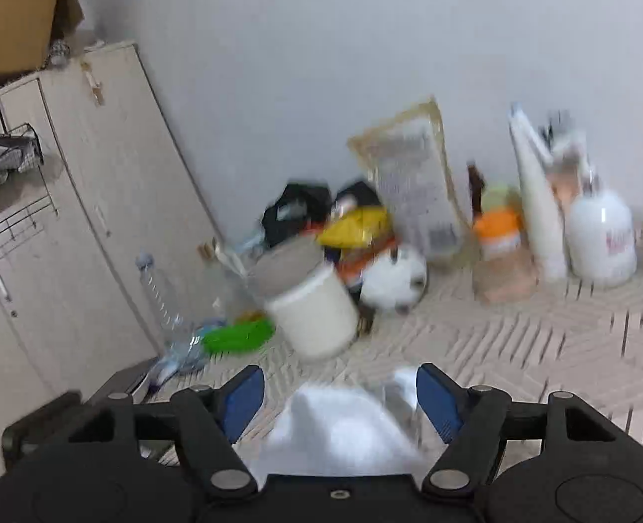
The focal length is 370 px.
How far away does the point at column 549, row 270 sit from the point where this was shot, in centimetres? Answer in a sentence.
The estimated depth of the point at column 549, row 270 from the camera is 33.9 cm.
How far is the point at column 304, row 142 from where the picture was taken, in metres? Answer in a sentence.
The point at column 304, row 142 appears at a camera distance of 0.774 m.
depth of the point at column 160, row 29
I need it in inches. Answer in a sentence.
Relative to the camera, the point at column 160, row 29 sits at a depth of 36.7 in.
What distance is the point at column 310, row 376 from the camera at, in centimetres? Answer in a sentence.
The range from the camera to the point at column 310, row 376 is 40.5 cm.
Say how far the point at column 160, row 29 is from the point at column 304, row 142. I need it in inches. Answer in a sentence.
The direct distance between the point at column 160, row 29 and the point at column 304, row 142 works out to 27.6 in.
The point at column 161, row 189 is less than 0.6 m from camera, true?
no
